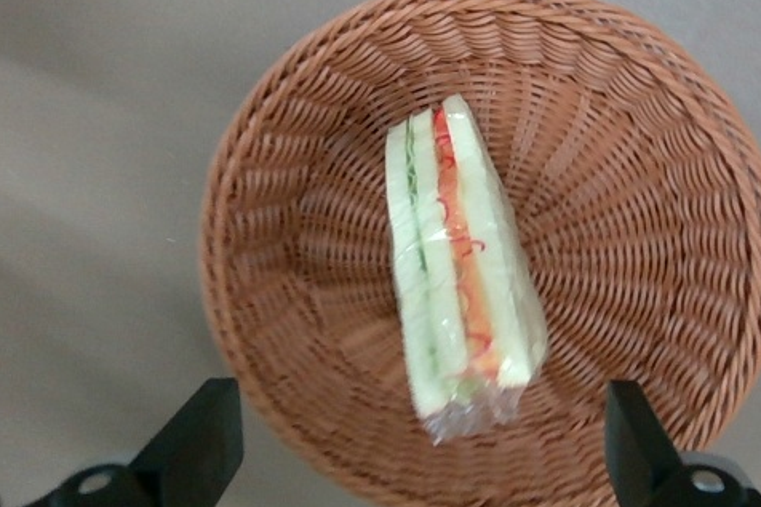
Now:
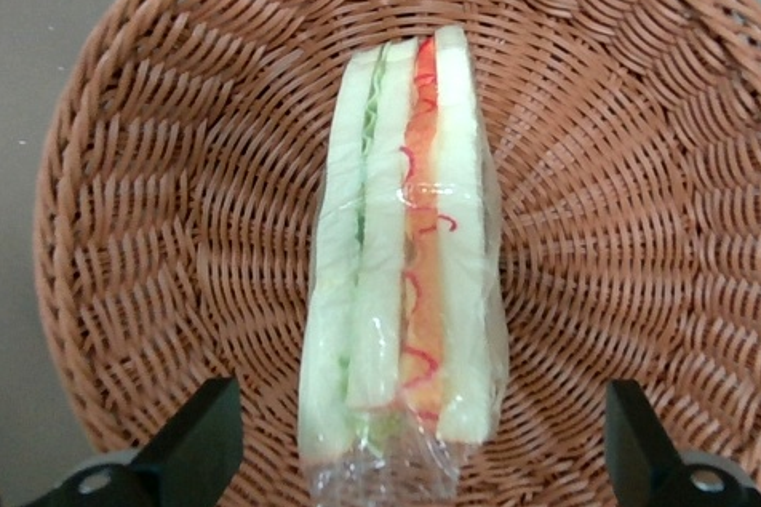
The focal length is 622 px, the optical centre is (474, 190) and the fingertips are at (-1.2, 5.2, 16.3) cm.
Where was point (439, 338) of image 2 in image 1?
[488, 323]
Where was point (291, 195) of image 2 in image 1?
[368, 237]
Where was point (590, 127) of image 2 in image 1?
[574, 139]
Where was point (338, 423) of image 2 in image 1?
[436, 389]
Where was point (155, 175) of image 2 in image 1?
[271, 245]
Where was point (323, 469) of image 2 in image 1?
[434, 418]
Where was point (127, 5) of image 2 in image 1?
[230, 139]
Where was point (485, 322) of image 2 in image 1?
[515, 307]
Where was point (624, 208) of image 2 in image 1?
[612, 193]
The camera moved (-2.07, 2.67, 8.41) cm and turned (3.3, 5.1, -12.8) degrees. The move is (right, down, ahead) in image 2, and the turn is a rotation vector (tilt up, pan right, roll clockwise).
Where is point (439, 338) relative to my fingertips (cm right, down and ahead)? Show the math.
Match in image 1: (488, 323)
Lens distortion: small
With the camera's turn undone = (488, 323) rotated by (-3.3, -5.1, 12.8) degrees = (398, 355)
Parallax in x = 398 − 439 = -41 px
Pixels from centre = 398 − 474 = -76 px
Depth = (focal length × move right − pixels from centre × move ahead) / parallax = (622 × (-2.07) − (-76) × 8.41) / (-41) = (-1287.54 − (-639.16)) / (-41) = -648.38 / (-41) = 15.8 cm
Right of the camera = (x − centre x) × depth / focal length = (439 − 474) × 15.8 / 622 = -0.9 cm
Down from the camera = (y − centre y) × depth / focal length = (338 − 190) × 15.8 / 622 = 3.8 cm
Offset = (right, down, depth) − fingertips = (-0.9, 3.8, 15.8) − (-1.2, 5.2, 16.3) = (0.3, -1.4, -0.5) cm
Would closing now pinch that exact spot? maybe
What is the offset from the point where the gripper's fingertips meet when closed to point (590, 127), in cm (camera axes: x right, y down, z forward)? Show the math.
Match in image 1: (574, 139)
Lens distortion: small
With the camera's turn undone = (574, 139) rotated by (-3.3, -5.1, 12.8) degrees = (523, 192)
Parallax in x = 523 − 590 = -67 px
Pixels from centre = 523 − 474 = 49 px
Depth = (focal length × move right − pixels from centre × move ahead) / parallax = (622 × (-2.07) − 49 × 8.41) / (-67) = (-1287.54 − 412.09) / (-67) = -1699.63 / (-67) = 25.4 cm
Right of the camera = (x − centre x) × depth / focal length = (590 − 474) × 25.4 / 622 = 4.7 cm
Down from the camera = (y − centre y) × depth / focal length = (127 − 190) × 25.4 / 622 = -2.6 cm
Offset = (right, down, depth) − fingertips = (4.7, -2.6, 25.4) − (-1.2, 5.2, 16.3) = (5.9, -7.8, 9.1) cm
Would closing now pinch that exact spot? no
